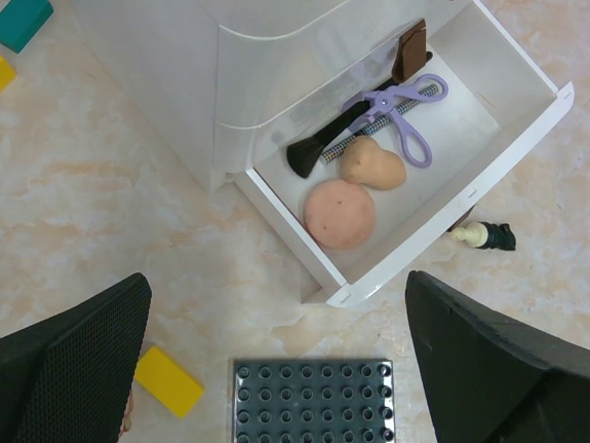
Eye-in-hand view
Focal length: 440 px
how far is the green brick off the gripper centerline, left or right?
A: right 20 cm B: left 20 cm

B

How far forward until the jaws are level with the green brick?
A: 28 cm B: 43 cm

A

